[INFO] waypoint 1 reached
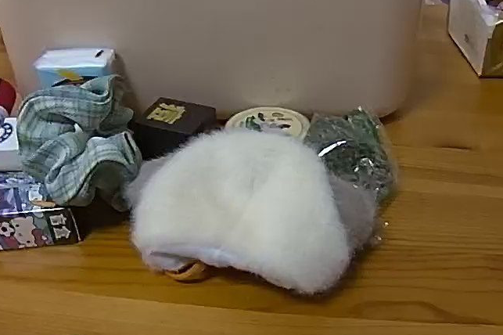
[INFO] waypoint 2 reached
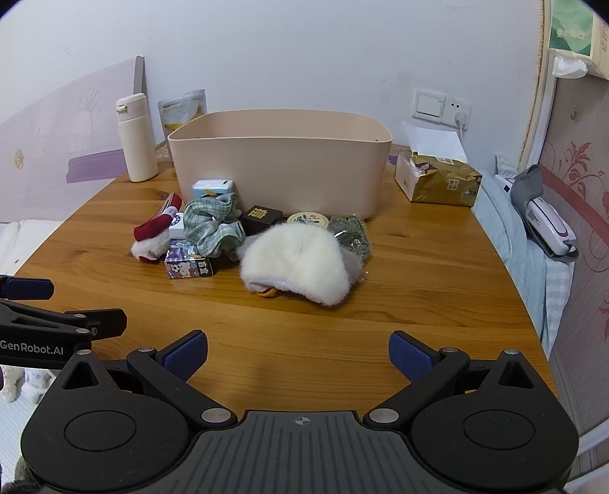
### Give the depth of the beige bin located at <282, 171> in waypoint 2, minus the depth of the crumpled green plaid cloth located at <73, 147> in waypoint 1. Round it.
4 cm

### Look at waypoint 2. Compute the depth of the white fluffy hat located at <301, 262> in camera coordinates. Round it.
25 cm

